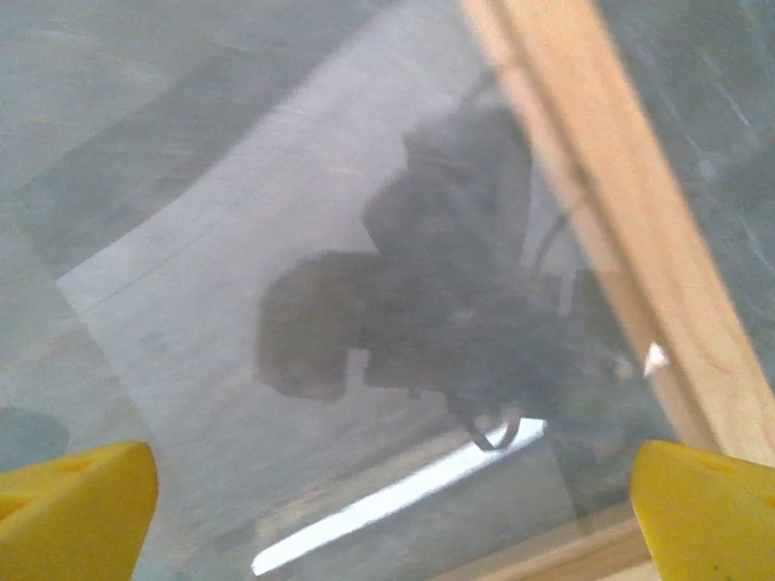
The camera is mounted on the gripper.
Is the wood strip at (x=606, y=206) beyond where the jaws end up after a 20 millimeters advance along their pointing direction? Yes
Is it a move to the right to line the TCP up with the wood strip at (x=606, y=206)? Yes
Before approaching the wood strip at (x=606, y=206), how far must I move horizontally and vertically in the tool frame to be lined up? Right 50 millimeters / up 41 millimeters
